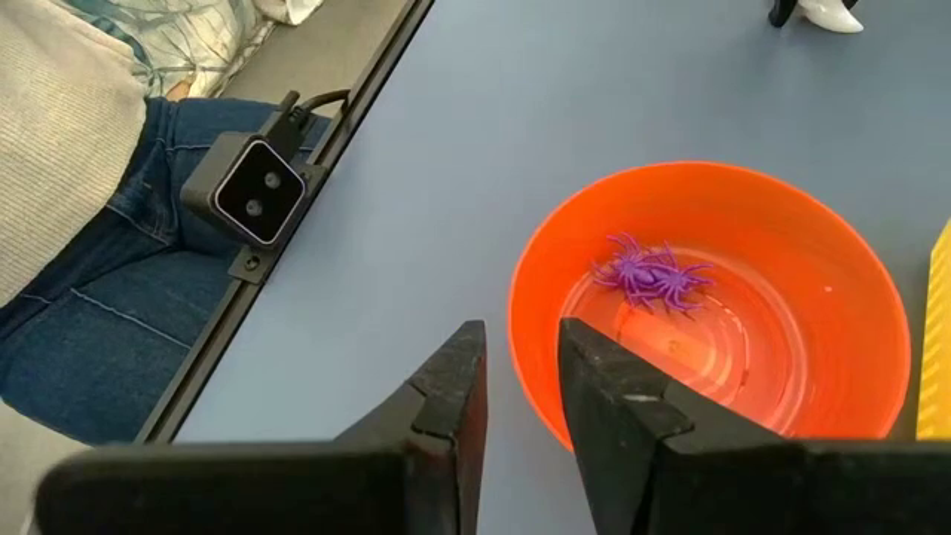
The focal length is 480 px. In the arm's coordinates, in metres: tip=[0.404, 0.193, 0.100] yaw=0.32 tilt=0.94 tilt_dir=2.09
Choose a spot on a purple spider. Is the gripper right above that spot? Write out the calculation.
Purple spider: at (653, 275)
Where the gripper would land: (549, 411)
Offset right in the picture ≈ 0.044 m
Offset up in the picture ≈ 0.061 m
Picture right, in the arm's axes = (cos(yaw), sin(yaw)) = (cos(0.32), sin(0.32)) = (0.949, 0.315)
Picture up, in the arm's axes = (-sin(yaw), cos(yaw)) = (-0.315, 0.949)
Move = offset right × picture right + offset up × picture up = 0.044 × (0.949, 0.315) + 0.061 × (-0.315, 0.949) = (0.023, 0.072) m
New position = tip + move = (0.404, 0.193) + (0.023, 0.072) = (0.427, 0.265) m
Distance to move = √(0.023² + 0.072²) = 0.076 m
Lined up (within 0.02 m)? 0.076 ≥ 0.02, so no
